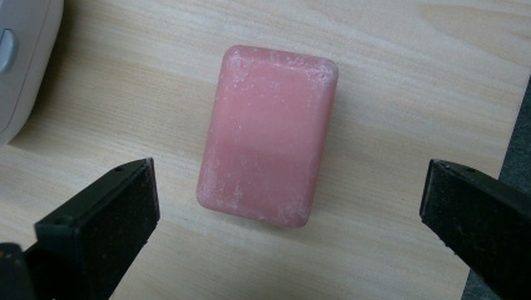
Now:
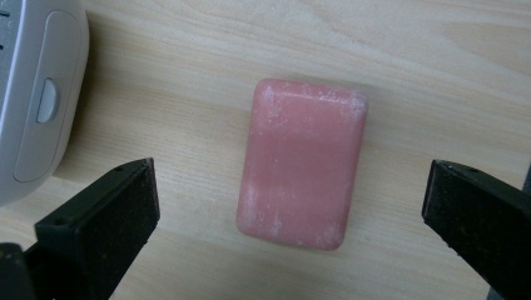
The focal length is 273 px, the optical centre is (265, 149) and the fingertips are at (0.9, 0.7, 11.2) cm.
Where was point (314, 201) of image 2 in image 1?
[278, 171]
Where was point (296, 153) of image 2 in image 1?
[260, 120]
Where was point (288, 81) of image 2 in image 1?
[256, 48]
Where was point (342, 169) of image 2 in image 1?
[307, 138]
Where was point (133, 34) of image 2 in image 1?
[110, 5]
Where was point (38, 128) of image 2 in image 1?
out of view
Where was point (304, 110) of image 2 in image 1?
[271, 75]
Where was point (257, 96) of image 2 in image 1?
[224, 61]
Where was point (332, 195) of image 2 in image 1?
[296, 165]
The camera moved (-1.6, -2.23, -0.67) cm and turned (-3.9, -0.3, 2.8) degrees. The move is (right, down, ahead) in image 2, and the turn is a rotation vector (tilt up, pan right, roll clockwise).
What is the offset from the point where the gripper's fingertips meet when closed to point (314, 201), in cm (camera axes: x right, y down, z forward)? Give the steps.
Same point in image 1: (278, 171)
Lens distortion: small
Corrected for the turn = (278, 171) rotated by (3.9, 0.3, -2.8) degrees = (280, 152)
Shift in y = 152 − 201 = -49 px
Pixels from centre = 152 − 149 = 3 px
Depth = (focal length × move down − pixels from centre × move ahead) / shift = (273 × (-2.23) − 3 × (-0.67)) / (-49) = (-608.79 − (-2.01)) / (-49) = -606.78 / (-49) = 12.4 cm
Right of the camera = (x − centre x) × depth / focal length = (314 − 265) × 12.4 / 273 = 2.2 cm
Down from the camera = (y − centre y) × depth / focal length = (201 − 149) × 12.4 / 273 = 2.4 cm
Offset = (right, down, depth) − fingertips = (2.2, 2.4, 12.4) − (0.9, 0.7, 11.2) = (1.3, 1.7, 1.2) cm
Between the fingers? no
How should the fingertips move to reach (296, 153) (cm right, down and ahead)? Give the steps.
Same point in image 1: (260, 120)
Lens distortion: small
Corrected for the turn = (260, 120) rotated by (3.9, 0.3, -2.8) degrees = (260, 101)
Shift in y = 101 − 153 = -52 px
Pixels from centre = 101 − 149 = -48 px
Depth = (focal length × move down − pixels from centre × move ahead) / shift = (273 × (-2.23) − (-48) × (-0.67)) / (-52) = (-608.79 − 32.16) / (-52) = -640.95 / (-52) = 12.3 cm
Right of the camera = (x − centre x) × depth / focal length = (296 − 265) × 12.3 / 273 = 1.4 cm
Down from the camera = (y − centre y) × depth / focal length = (153 − 149) × 12.3 / 273 = 0.2 cm
Offset = (right, down, depth) − fingertips = (1.4, 0.2, 12.3) − (0.9, 0.7, 11.2) = (0.5, -0.5, 1.1) cm
Between the fingers? maybe
